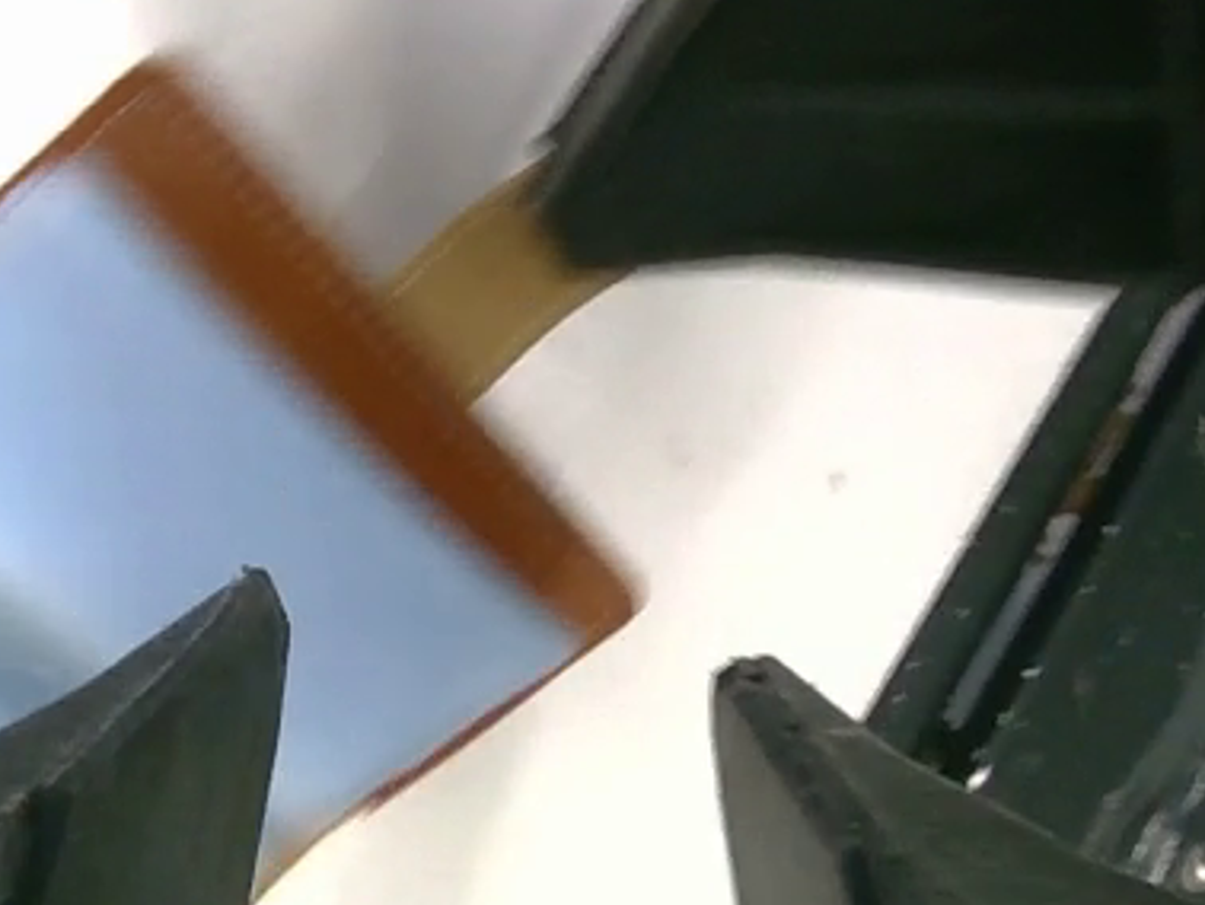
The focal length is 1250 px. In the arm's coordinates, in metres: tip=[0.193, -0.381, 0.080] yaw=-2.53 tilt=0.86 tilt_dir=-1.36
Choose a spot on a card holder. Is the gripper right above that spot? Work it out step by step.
Card holder: at (135, 387)
Where the gripper would land: (411, 642)
Error right in the picture ≈ -0.037 m
Error up in the picture ≈ 0.036 m
Picture right, in the arm's axes = (cos(yaw), sin(yaw)) = (cos(-2.53), sin(-2.53)) = (-0.819, -0.574)
Picture up, in the arm's axes = (-sin(yaw), cos(yaw)) = (0.574, -0.819)
Move = error right * picture right + error up * picture up = -0.037 * (-0.819, -0.574) + 0.036 * (0.574, -0.819) = (0.051, -0.008) m
New position = tip + move = (0.193, -0.381) + (0.051, -0.008) = (0.244, -0.389) m
Distance to move = sqrt(0.051^2 + (-0.008)^2) = 0.052 m
Lined up (within 0.02 m)? 0.052 >= 0.02, so no
